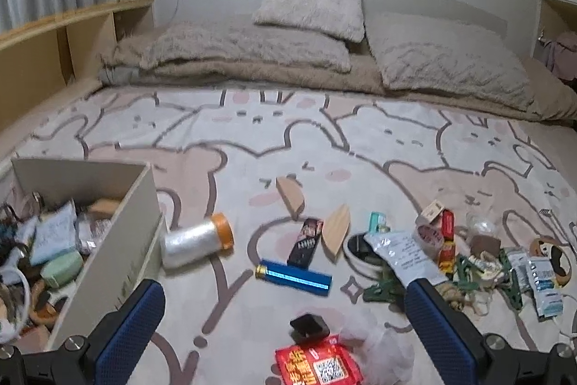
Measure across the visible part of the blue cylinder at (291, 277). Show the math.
Actual size ≈ 8.4 cm
Endpoints: (255, 268), (330, 287)
Size in pixels = sqrt((330 - 255)^2 + (287 - 268)^2) = 77 px
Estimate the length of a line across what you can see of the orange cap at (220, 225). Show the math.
Actual size ≈ 4.4 cm
Endpoints: (216, 213), (230, 248)
Size in pixels = sqrt((230 - 216)^2 + (248 - 213)^2) = 38 px
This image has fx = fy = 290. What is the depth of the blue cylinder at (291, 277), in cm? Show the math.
Depth = focal length * actual size / size in pixels = 290 * 8.4 / 77 = 31.6 cm
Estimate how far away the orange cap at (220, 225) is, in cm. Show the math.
Depth = focal length * actual size / size in pixels = 290 * 4.4 / 38 = 33.6 cm
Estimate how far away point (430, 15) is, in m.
0.977
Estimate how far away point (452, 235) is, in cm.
35.0
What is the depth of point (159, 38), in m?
0.777
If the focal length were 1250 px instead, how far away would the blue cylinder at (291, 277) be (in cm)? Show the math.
Depth = focal length * actual size / size in pixels = 1250 * 8.4 / 77 = 136.4 cm
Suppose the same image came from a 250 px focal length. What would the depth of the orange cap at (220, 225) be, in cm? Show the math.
Depth = focal length * actual size / size in pixels = 250 * 4.4 / 38 = 28.9 cm
